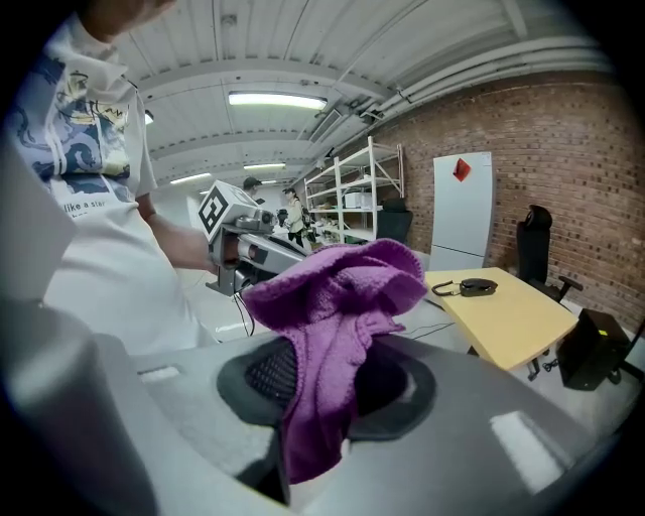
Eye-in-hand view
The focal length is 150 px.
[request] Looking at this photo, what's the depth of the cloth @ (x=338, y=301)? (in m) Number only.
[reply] 0.093
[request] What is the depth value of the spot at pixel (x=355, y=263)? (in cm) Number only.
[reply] 9.7
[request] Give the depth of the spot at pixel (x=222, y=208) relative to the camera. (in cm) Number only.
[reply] 16.9
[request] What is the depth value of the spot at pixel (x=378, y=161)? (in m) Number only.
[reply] 2.329
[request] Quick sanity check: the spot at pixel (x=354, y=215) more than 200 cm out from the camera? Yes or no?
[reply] Yes.
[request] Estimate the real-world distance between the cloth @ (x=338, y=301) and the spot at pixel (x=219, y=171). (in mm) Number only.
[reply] 6137
